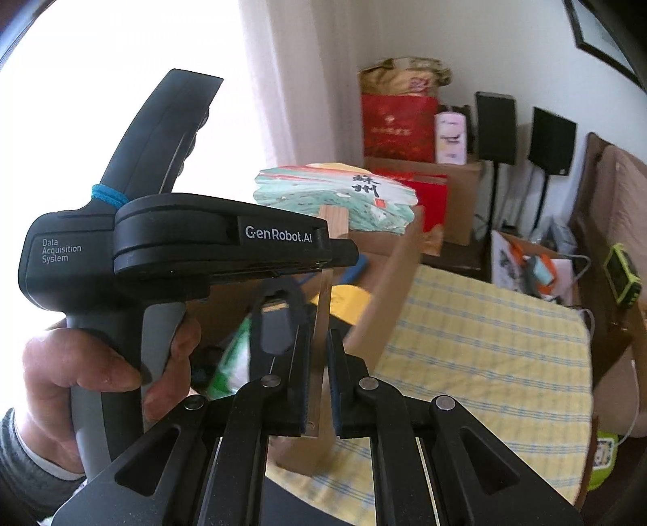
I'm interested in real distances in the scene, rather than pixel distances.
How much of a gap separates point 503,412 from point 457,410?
260 millimetres

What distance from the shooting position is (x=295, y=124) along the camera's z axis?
0.445 meters

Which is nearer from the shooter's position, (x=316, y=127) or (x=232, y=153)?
(x=232, y=153)

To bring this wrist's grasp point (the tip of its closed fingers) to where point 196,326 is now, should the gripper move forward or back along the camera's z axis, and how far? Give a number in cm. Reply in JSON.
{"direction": "back", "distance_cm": 2.5}

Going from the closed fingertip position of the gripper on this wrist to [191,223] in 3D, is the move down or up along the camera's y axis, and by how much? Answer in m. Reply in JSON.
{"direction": "up", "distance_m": 0.049}

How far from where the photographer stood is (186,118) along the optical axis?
79 mm

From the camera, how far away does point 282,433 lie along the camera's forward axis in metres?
0.064

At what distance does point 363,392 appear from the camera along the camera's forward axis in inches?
2.92

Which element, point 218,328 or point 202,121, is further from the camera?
point 218,328

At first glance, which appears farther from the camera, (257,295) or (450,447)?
(257,295)

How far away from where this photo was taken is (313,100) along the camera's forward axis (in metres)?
0.453

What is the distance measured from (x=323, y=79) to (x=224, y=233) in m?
0.565

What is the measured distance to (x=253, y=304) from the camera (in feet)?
1.131

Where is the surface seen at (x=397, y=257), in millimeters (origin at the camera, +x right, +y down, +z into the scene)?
(91, -12, 273)

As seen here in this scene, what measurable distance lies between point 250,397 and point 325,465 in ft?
0.698

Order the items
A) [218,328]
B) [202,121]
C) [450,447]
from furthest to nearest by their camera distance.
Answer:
[218,328] → [202,121] → [450,447]

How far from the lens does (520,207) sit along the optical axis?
0.802m

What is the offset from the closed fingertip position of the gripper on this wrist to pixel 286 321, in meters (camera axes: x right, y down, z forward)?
(-0.040, 0.031, 0.182)

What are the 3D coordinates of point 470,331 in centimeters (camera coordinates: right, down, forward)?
(22.0, 9.0, 30.1)

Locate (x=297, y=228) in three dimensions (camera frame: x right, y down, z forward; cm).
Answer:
(-0.8, -1.6, 9.7)

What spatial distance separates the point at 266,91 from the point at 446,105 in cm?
56.2

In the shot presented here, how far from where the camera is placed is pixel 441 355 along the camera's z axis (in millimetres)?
285

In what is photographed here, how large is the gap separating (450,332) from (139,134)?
38.1 cm

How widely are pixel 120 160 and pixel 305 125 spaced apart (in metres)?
0.489

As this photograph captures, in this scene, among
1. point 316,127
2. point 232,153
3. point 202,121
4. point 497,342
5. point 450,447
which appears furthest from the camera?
point 316,127

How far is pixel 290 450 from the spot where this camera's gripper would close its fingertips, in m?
0.090

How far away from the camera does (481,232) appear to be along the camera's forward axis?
34.82 inches
